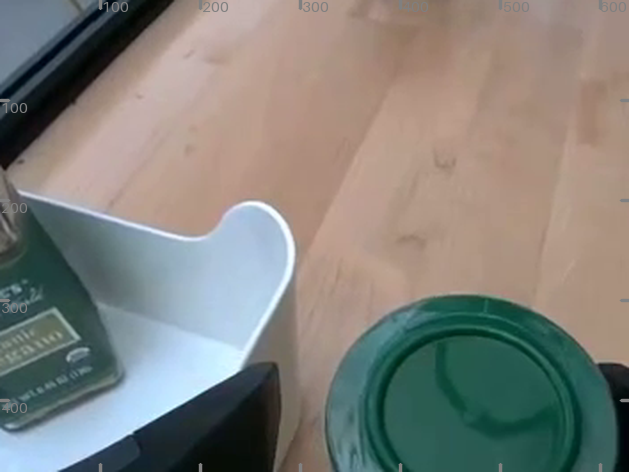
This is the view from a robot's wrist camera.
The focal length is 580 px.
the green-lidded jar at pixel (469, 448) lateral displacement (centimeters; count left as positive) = -0.2
